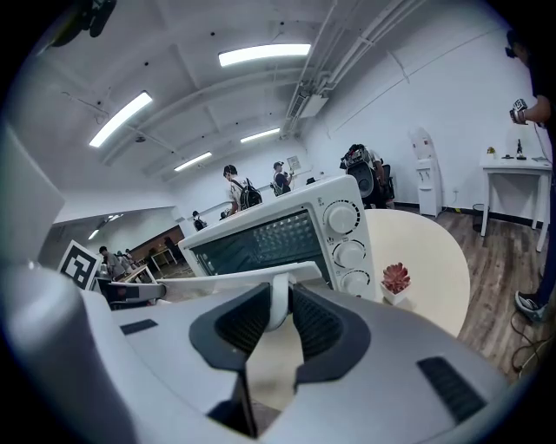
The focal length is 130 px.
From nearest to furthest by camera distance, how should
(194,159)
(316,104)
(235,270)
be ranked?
(235,270) → (316,104) → (194,159)

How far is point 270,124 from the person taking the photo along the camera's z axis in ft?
12.33

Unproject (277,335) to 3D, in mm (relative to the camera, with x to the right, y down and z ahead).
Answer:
(-8, 261, 243)

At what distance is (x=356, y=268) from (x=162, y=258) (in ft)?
20.99

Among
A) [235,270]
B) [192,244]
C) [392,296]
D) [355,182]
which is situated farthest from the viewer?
[235,270]

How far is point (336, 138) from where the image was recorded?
121.93 inches

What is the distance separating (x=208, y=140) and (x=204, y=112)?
1.26m

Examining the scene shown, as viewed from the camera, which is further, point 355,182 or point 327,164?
point 327,164

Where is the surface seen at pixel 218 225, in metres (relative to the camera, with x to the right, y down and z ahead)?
(-0.122, 0.009, 0.243)

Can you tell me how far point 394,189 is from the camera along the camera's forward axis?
2.06 metres

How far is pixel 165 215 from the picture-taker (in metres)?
4.04

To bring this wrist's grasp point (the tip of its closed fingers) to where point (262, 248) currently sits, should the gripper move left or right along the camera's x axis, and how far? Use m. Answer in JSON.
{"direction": "left", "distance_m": 0.067}

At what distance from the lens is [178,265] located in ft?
12.82

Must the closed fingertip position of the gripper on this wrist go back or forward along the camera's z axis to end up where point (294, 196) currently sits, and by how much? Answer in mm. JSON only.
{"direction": "forward", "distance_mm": 83}

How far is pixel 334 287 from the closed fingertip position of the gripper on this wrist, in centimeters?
17.6

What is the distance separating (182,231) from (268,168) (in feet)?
13.34

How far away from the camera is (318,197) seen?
0.593ft

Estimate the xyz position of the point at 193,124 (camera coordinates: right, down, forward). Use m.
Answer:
(-2.207, -2.419, 2.508)

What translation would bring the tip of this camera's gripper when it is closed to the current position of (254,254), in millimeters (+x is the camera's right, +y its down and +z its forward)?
(-101, 89, 424)

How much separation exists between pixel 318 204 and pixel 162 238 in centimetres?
584.1

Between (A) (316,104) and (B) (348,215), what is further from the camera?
(A) (316,104)

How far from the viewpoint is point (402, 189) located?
6.193ft

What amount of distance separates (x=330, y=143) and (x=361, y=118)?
138.7cm

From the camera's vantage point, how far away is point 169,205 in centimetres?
398.6

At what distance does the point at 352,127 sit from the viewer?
8.004 ft

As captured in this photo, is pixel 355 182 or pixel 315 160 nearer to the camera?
pixel 355 182

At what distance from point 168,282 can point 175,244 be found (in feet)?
17.86
